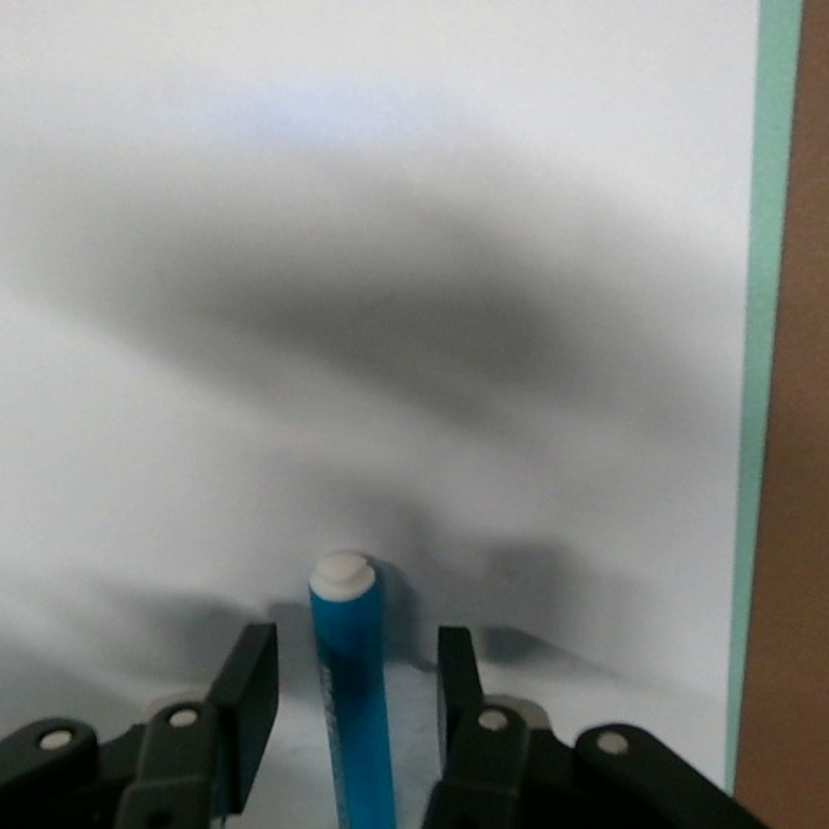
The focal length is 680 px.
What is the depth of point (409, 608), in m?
0.169
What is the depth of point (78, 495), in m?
0.164
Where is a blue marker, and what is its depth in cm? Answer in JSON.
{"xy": [352, 697], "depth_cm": 16.1}
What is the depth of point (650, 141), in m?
0.136
